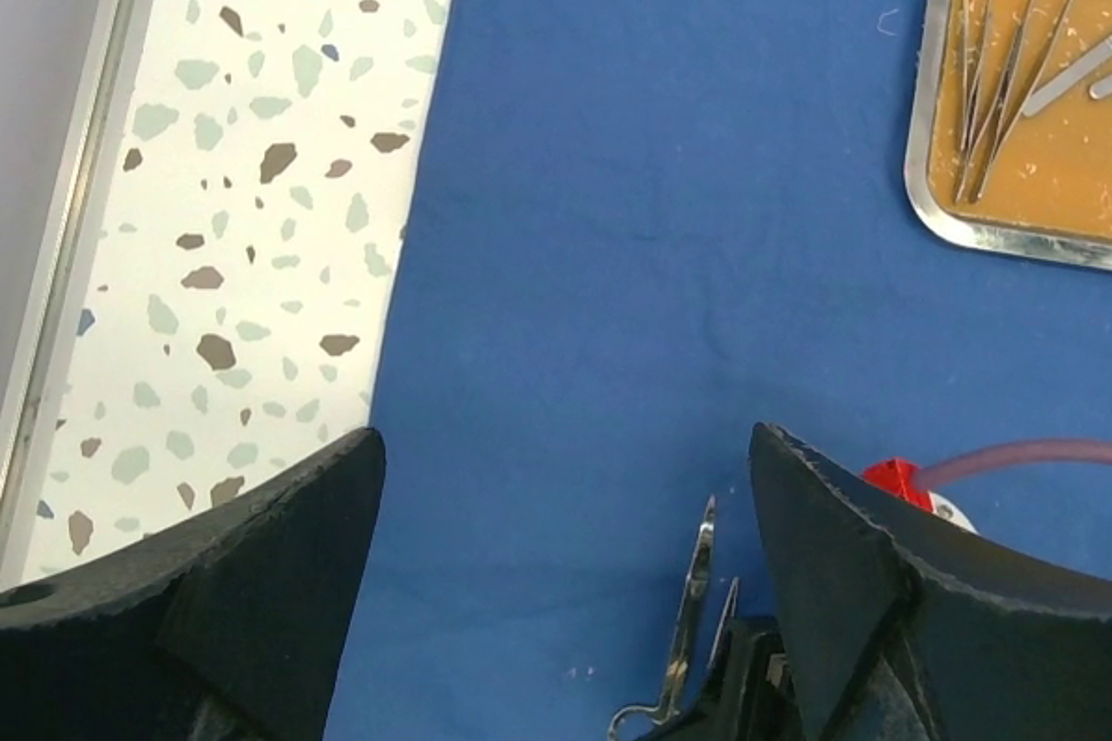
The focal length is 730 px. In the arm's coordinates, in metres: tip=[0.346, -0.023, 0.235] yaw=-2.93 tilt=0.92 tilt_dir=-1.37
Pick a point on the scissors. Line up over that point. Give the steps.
Scissors: pixel (680, 656)
Going straight down, the gripper lands at: (579, 397)
Error right in the picture ~ 0.050 m
Error up in the picture ~ -0.127 m
Picture right, in the arm's axes = (cos(yaw), sin(yaw)) = (cos(-2.93), sin(-2.93)) = (-0.978, -0.210)
Picture up, in the arm's axes = (-sin(yaw), cos(yaw)) = (0.210, -0.978)
Move = error right * picture right + error up * picture up = 0.050 * (-0.978, -0.210) + (-0.127) * (0.210, -0.978) = (-0.076, 0.114) m
Target = tip + move = (0.346, -0.023) + (-0.076, 0.114) = (0.270, 0.091) m
Length of the move = sqrt((-0.076)**2 + 0.114**2) = 0.137 m
Lined up to begin with (within 0.02 m)? 0.137 >= 0.02, so no
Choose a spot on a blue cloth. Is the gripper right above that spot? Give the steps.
Blue cloth: pixel (667, 246)
Going straight down, the gripper lands at: (579, 397)
Error right in the picture ~ 0.044 m
Error up in the picture ~ 0.077 m
Picture right, in the arm's axes = (cos(yaw), sin(yaw)) = (cos(-2.93), sin(-2.93)) = (-0.978, -0.210)
Picture up, in the arm's axes = (-sin(yaw), cos(yaw)) = (0.210, -0.978)
Move = error right * picture right + error up * picture up = 0.044 * (-0.978, -0.210) + 0.077 * (0.210, -0.978) = (-0.027, -0.085) m
Target = tip + move = (0.346, -0.023) + (-0.027, -0.085) = (0.319, -0.108) m
Length of the move = sqrt((-0.027)**2 + (-0.085)**2) = 0.089 m
Lined up (within 0.02 m)? 0.089 >= 0.02, so no
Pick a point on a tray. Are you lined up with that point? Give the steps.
Tray: pixel (1077, 198)
Going straight down, the gripper lands at: (579, 397)
Error right in the picture ~ 0.261 m
Error up in the picture ~ 0.105 m
Picture right, in the arm's axes = (cos(yaw), sin(yaw)) = (cos(-2.93), sin(-2.93)) = (-0.978, -0.210)
Picture up, in the arm's axes = (-sin(yaw), cos(yaw)) = (0.210, -0.978)
Move = error right * picture right + error up * picture up = 0.261 * (-0.978, -0.210) + 0.105 * (0.210, -0.978) = (-0.233, -0.157) m
Target = tip + move = (0.346, -0.023) + (-0.233, -0.157) = (0.113, -0.180) m
Length of the move = sqrt((-0.233)**2 + (-0.157)**2) = 0.281 m
Lined up (within 0.02 m)? 0.281 >= 0.02, so no
